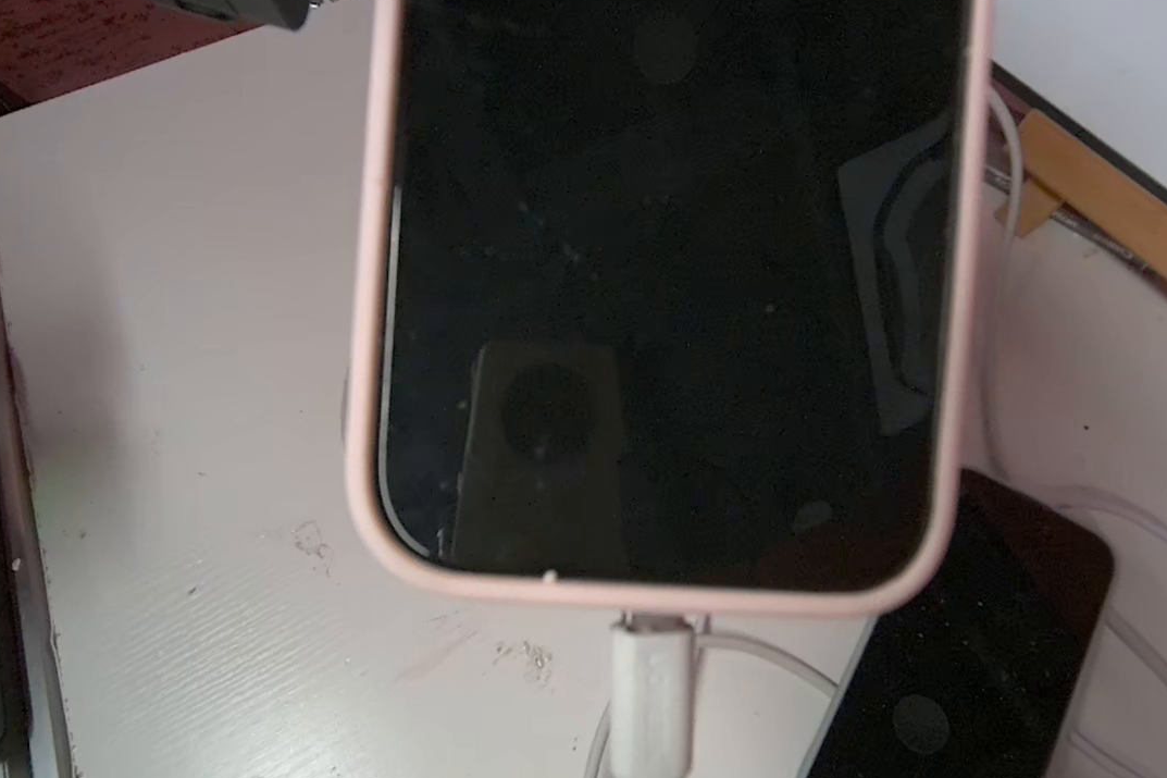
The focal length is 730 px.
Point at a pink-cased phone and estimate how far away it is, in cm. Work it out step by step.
Location: (660, 245)
Edge pixels: (366, 180), (977, 210)
Apparent size = sqrt((977 - 366)^2 + (210 - 180)^2) = 612 px
Real size: about 7.0 cm
Distance = focal length * real size / apparent size = 730 * 7.0 / 612 = 8.3 cm
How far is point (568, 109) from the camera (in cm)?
8.2
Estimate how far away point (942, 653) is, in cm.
27.8
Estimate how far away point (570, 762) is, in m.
0.28
